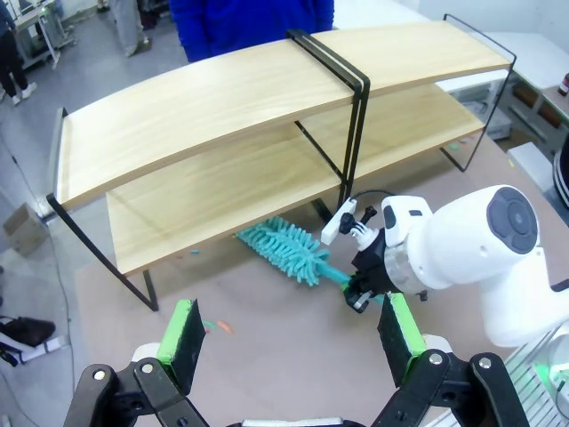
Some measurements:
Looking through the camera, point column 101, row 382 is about 81 mm away.
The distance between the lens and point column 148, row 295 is 607 mm.
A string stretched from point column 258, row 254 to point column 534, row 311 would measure 509 mm.
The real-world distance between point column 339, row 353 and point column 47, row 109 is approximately 3180 mm.
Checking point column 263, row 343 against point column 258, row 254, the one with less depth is point column 263, row 343.
